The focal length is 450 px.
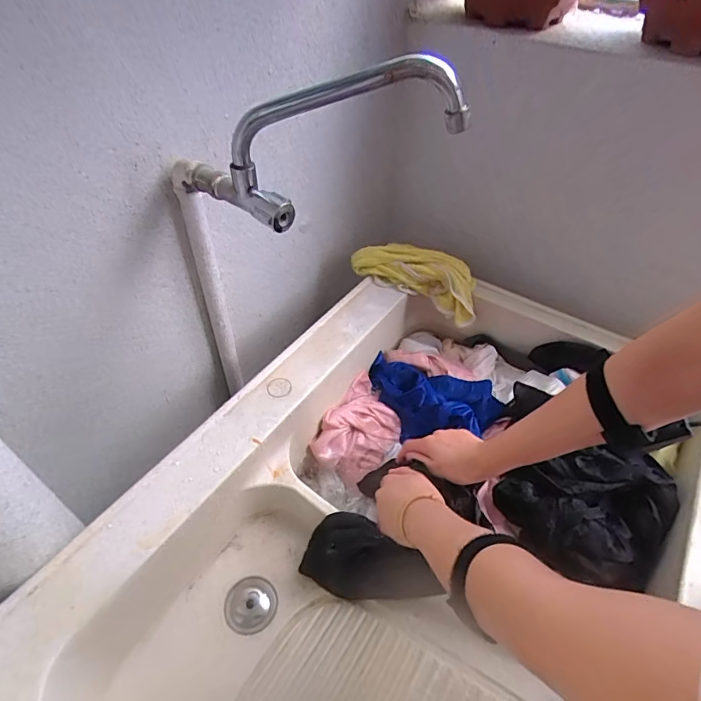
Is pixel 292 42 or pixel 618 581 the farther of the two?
pixel 292 42

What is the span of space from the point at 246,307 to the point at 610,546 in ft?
1.974

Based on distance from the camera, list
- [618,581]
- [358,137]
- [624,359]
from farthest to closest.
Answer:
[358,137] → [618,581] → [624,359]

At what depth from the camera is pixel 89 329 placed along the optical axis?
1.732 ft

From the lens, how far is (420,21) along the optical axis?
735 mm

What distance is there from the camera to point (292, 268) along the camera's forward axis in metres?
0.793

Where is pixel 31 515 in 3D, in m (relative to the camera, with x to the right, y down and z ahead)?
(-0.310, 0.160, 0.442)

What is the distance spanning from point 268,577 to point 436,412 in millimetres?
327

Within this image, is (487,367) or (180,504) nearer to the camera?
(180,504)

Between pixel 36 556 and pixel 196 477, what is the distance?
16.9cm

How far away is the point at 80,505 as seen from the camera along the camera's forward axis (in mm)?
652

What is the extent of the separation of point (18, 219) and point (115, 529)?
0.331 m

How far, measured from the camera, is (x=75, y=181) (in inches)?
17.50

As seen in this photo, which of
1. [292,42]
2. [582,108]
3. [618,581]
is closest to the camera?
[618,581]

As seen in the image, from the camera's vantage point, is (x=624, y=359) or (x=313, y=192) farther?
(x=313, y=192)

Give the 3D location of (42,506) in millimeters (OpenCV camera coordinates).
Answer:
(-310, 157, 457)

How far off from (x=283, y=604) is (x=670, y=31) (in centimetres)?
89.2

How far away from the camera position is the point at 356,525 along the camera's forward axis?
1.805 ft

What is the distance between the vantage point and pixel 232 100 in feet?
1.827

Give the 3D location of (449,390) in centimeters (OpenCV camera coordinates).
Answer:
(16.2, 6.4, 73.3)

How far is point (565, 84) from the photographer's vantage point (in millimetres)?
645

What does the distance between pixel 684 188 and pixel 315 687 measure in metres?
0.766

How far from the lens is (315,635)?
0.530m
